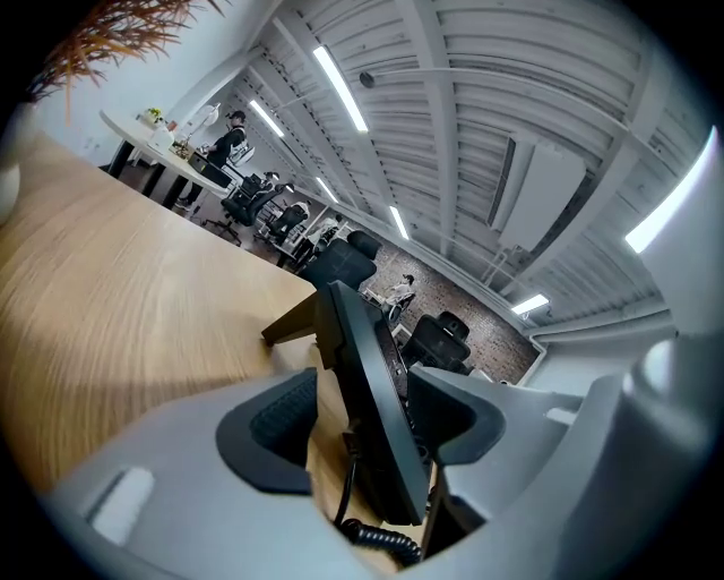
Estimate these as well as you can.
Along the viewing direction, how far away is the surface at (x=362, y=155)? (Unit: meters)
Approximately 2.720 m.
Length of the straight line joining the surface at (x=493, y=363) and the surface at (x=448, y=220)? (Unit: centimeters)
Approximately 323.6 cm.
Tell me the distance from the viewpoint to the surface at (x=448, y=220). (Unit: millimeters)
Approximately 2755 mm.
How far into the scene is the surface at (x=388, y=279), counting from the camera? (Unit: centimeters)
Approximately 426.3 cm.
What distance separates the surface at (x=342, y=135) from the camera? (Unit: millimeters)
Approximately 2867 mm.
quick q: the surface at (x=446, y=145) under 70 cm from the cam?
No.
